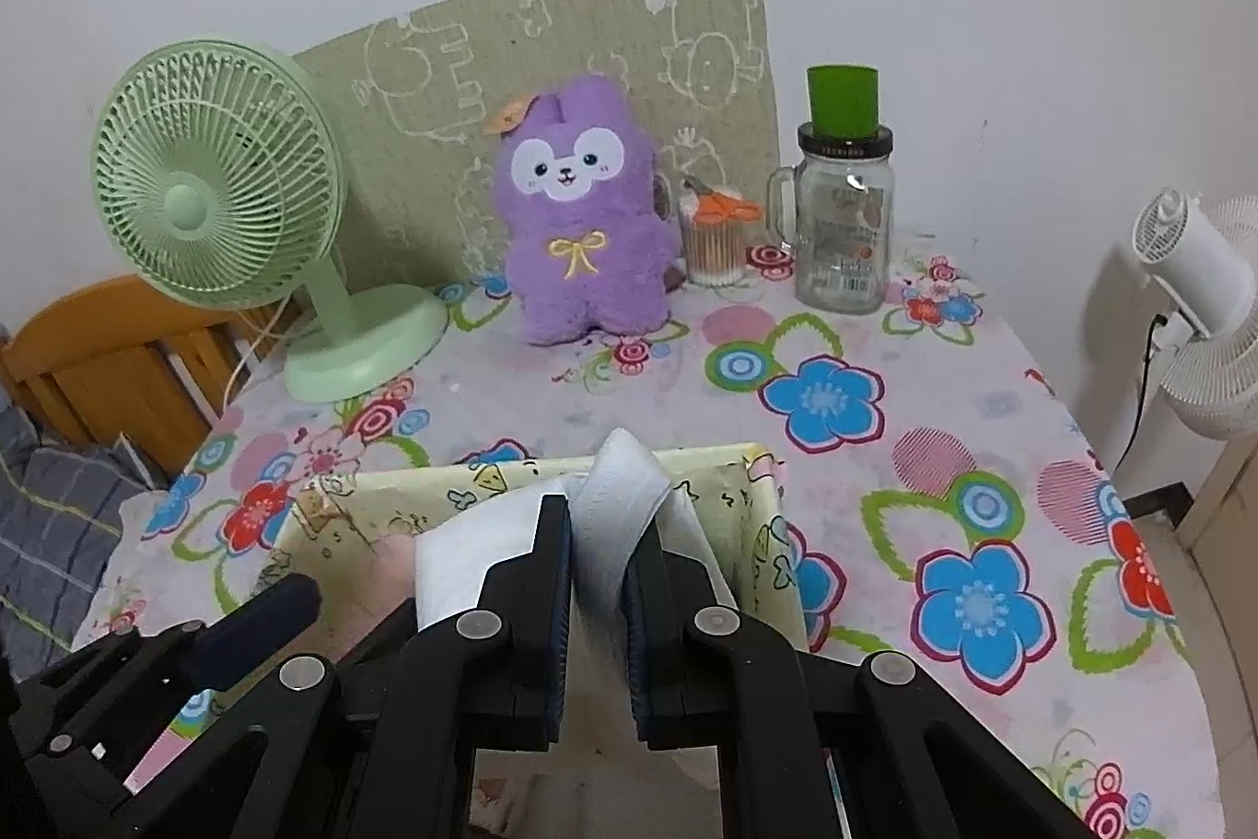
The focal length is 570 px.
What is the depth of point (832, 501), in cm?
28.3
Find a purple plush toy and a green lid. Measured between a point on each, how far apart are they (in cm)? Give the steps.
Purple plush toy: at (588, 260), depth: about 41.8 cm
Green lid: at (844, 93), depth: about 32.3 cm
Gap in the image plane: about 20.2 cm
Depth gap = 41.8 - 32.3 = 9.5 cm
Total distance = sqrt(gap in the image plane^2 + depth gap^2) = sqrt(20.2^2 + 9.5^2) = 22.3 cm
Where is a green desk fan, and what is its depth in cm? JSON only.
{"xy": [215, 160], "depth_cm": 29.0}
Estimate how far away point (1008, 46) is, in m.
0.374
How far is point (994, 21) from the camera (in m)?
0.364
